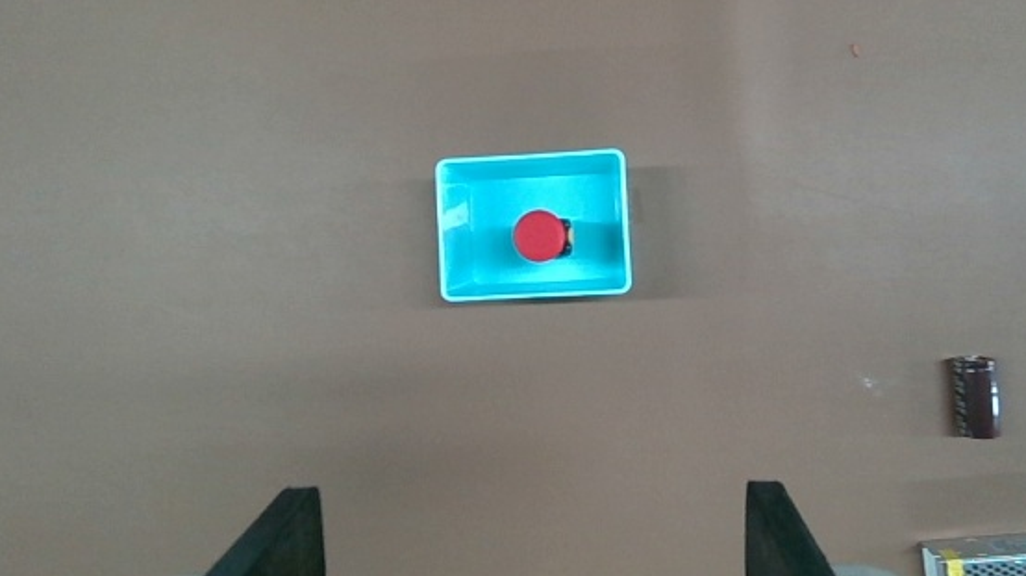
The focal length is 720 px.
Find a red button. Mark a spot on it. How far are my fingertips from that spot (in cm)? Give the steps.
Where the fingertips would meet: pixel (538, 501), depth ~ 16.4 cm
Red button: pixel (538, 236), depth ~ 52.8 cm
Ahead = object depth - fingertip depth = 52.8 - 16.4 = 36.4 cm
Right of the fingertips ~ -2.3 cm
Down from the fingertips ~ -5.8 cm
Total distance = sqrt(ahead**2 + right**2 + down**2) = sqrt(36.4**2 + (-2.3)**2 + (-5.8)**2) = 36.9 cm
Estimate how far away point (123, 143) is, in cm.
64.0
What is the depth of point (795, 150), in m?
0.596
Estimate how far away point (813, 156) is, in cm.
59.5
